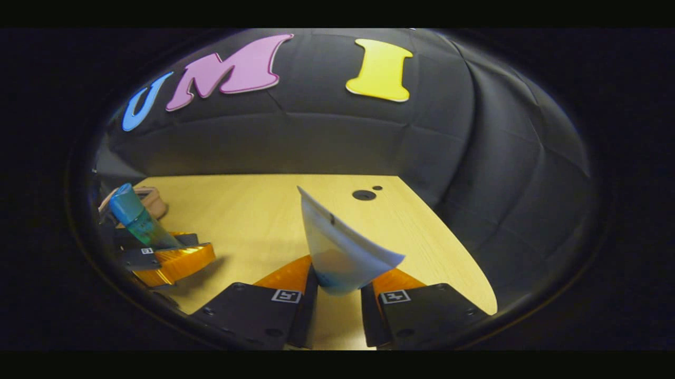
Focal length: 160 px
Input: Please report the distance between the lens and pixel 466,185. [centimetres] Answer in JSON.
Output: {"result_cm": 46}
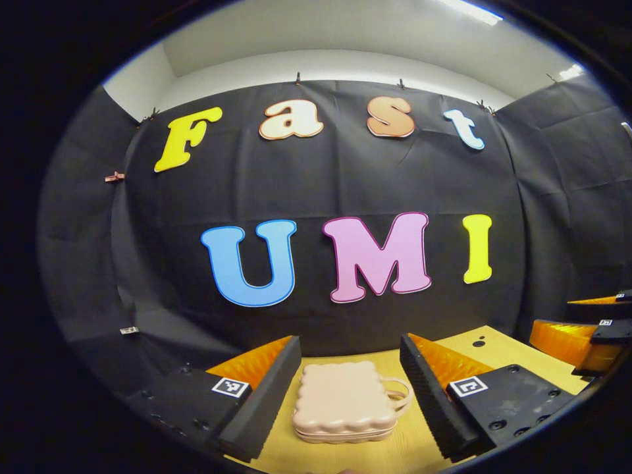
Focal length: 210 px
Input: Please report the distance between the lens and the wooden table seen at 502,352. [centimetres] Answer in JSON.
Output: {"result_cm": 43}
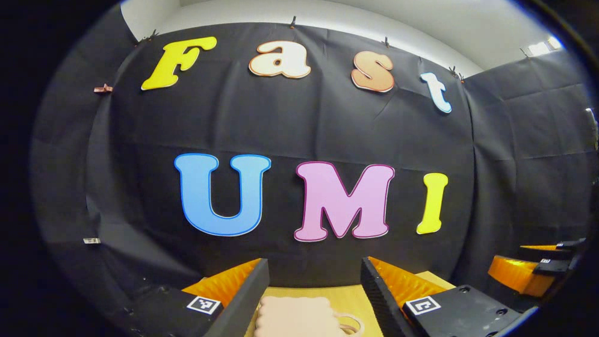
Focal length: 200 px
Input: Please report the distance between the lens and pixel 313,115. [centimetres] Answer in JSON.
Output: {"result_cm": 64}
